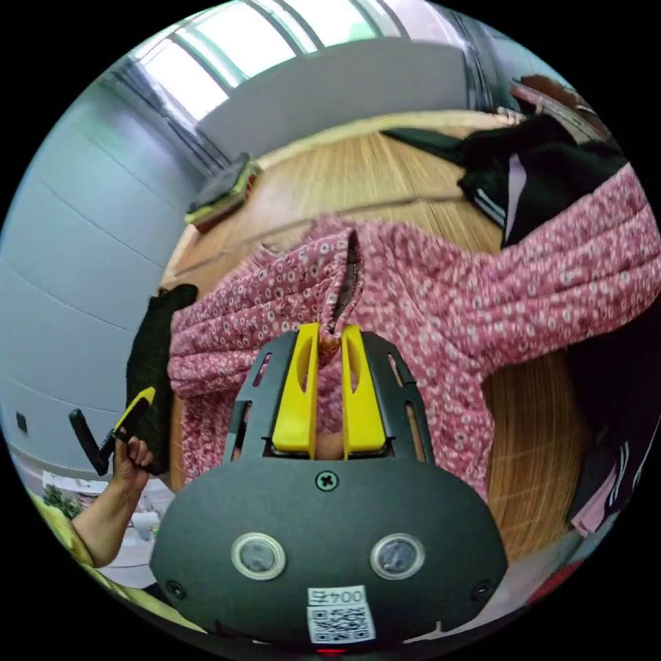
**Question:** The spot at pixel [376, 415] from the spot at pixel [310, 465], distance? Use cm. Answer in a sentence.
**Answer:** The Euclidean distance from the spot at pixel [376, 415] to the spot at pixel [310, 465] measures 3.2 cm.

**Question:** What's the distance to the spot at pixel [246, 467] from the camera position? Use cm. Answer in a sentence.
**Answer:** The camera is separated from the spot at pixel [246, 467] by 4.7 cm.

**Question:** How far is it from the spot at pixel [365, 465] over to the spot at pixel [246, 467]? Use cm. Answer in a sentence.
**Answer:** A straight line from the spot at pixel [365, 465] to the spot at pixel [246, 467] would be 3.6 cm long.

**Question:** How much depth separates the spot at pixel [397, 467] from the spot at pixel [367, 409]? Use cm. Answer in a sentence.
**Answer:** The camera's distance to the spot at pixel [367, 409] is greater than its distance to the spot at pixel [397, 467] by 2.4 cm.

